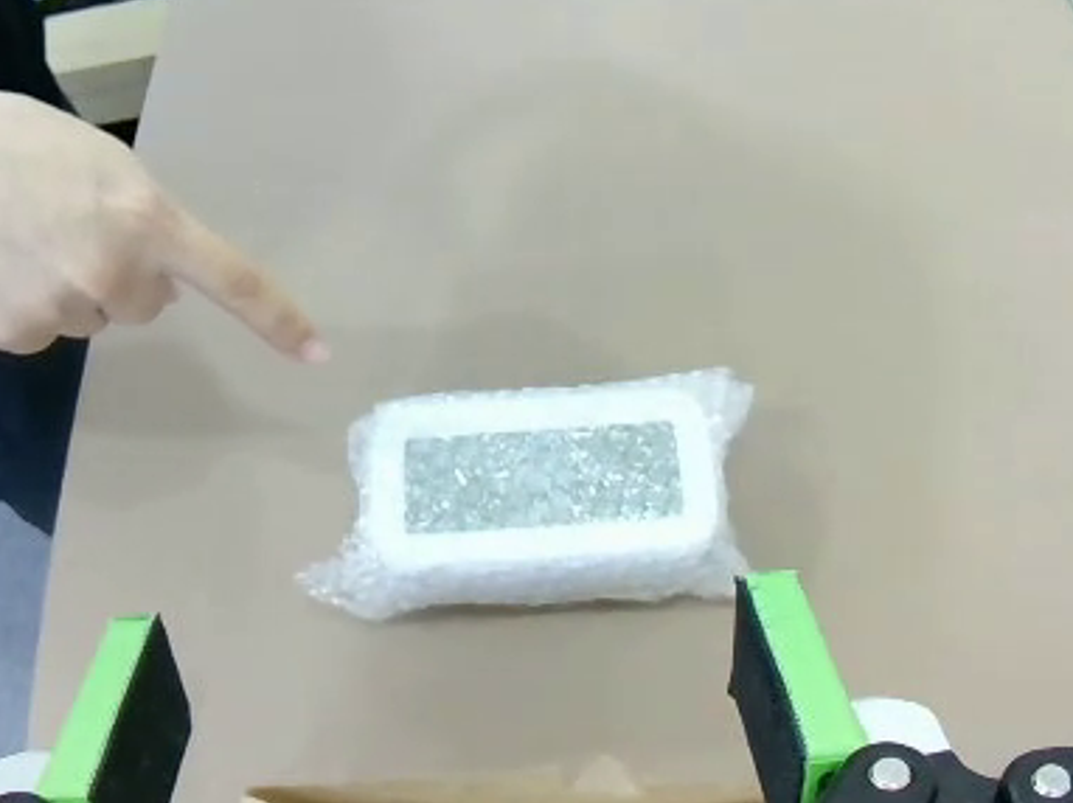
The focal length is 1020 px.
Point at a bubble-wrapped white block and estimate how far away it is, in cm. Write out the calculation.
Location: (574, 495)
Endpoints: (520, 390), (534, 606)
Span in pixels = √((534 - 520)² + (606 - 390)²) = 216 px
Actual span ≈ 8.8 cm
Distance = focal length · actual span / span in pixels = 1020 · 8.8 / 216 = 41.6 cm
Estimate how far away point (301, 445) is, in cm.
47.9
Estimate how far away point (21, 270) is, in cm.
32.3
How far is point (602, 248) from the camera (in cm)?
50.9
